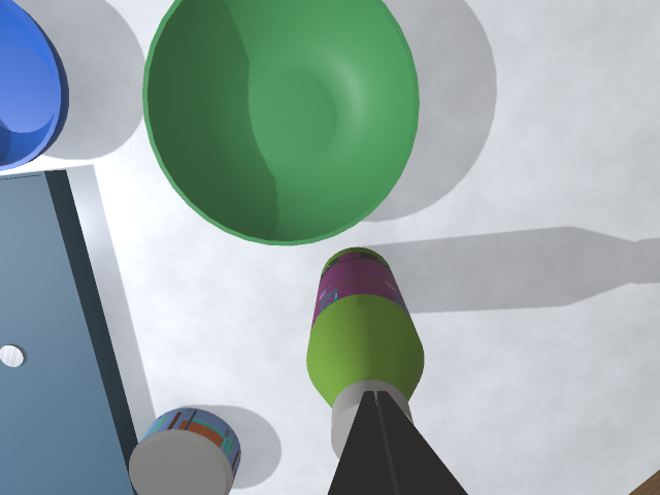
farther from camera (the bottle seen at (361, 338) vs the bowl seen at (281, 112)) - the bowl
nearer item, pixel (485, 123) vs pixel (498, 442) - pixel (485, 123)
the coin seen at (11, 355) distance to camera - 317 mm
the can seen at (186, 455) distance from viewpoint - 299 mm
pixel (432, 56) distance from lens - 257 mm
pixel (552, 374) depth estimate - 311 mm
